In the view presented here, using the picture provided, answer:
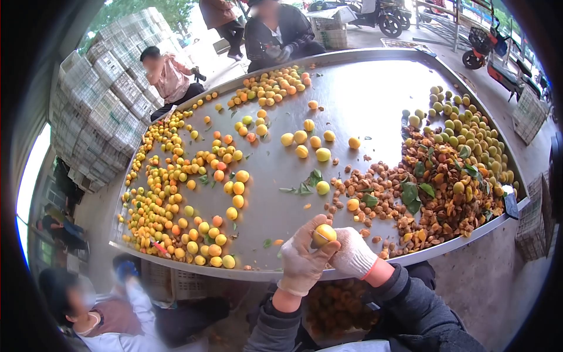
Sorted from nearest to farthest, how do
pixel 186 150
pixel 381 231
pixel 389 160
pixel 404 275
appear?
1. pixel 404 275
2. pixel 381 231
3. pixel 389 160
4. pixel 186 150

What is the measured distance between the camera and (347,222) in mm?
451

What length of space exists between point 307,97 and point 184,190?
66.2cm

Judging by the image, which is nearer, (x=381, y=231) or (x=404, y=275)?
(x=404, y=275)

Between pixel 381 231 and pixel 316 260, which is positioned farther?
pixel 381 231

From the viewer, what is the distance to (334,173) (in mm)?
530

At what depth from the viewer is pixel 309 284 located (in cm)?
24.7

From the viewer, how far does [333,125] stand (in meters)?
0.63

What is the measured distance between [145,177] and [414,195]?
1217 mm

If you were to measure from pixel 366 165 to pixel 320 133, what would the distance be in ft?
0.69

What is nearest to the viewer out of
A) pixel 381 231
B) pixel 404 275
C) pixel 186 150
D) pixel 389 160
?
pixel 404 275

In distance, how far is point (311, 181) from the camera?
52.6cm

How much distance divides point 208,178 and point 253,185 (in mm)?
223

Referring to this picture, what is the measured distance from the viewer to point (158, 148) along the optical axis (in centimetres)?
93.4

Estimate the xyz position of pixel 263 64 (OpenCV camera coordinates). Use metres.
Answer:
(-0.158, -0.678, 0.918)

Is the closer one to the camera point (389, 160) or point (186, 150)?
point (389, 160)

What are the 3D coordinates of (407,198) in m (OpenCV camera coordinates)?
(0.324, 0.058, 0.416)

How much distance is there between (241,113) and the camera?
0.81 meters

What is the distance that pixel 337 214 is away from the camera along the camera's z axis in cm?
47.3

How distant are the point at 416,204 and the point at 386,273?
255mm

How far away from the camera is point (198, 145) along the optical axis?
0.80 m

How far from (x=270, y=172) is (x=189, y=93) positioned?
134.8cm

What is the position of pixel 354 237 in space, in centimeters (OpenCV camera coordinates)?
(11.4, 10.6, 29.4)
